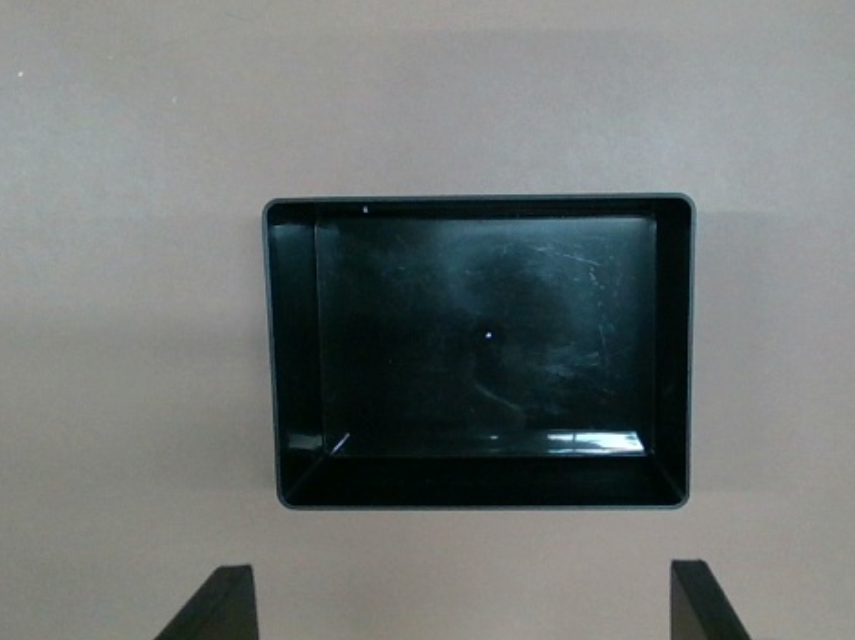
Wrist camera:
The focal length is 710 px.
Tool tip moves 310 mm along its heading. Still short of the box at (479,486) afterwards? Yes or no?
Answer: Yes.
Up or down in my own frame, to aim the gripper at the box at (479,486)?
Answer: Down.
